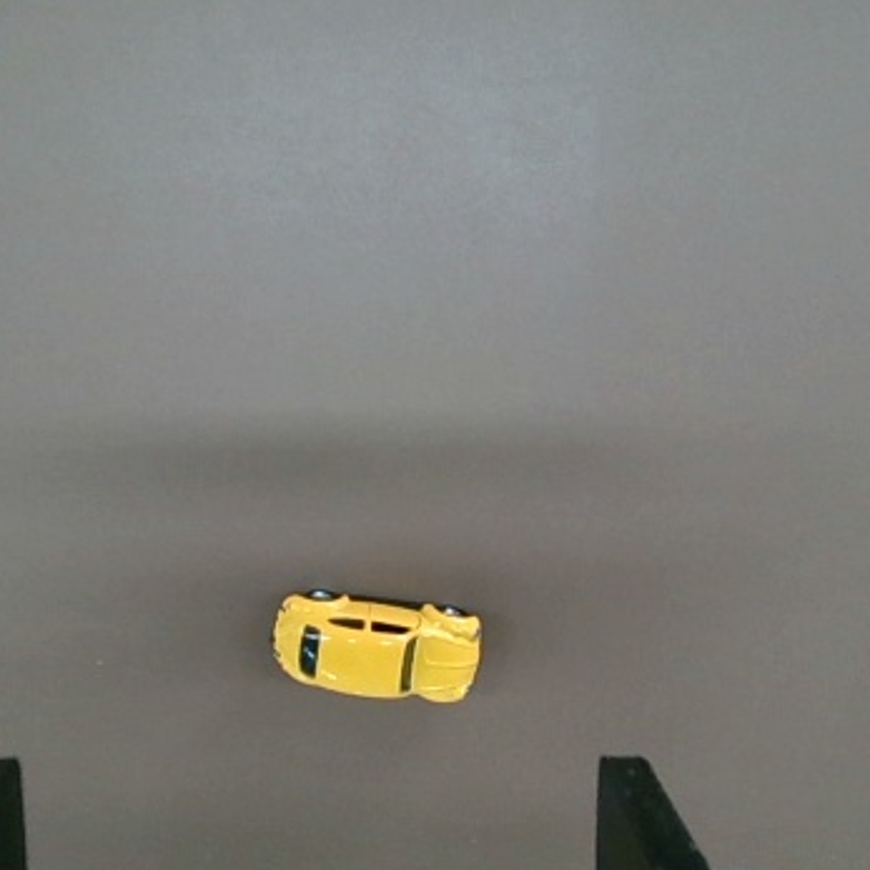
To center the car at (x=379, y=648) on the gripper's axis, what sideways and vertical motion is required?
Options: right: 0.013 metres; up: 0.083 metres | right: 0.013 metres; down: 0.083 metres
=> right: 0.013 metres; down: 0.083 metres
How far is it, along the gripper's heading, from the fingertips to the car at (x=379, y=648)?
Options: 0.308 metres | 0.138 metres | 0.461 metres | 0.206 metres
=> 0.308 metres
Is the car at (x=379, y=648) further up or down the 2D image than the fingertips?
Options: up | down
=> up
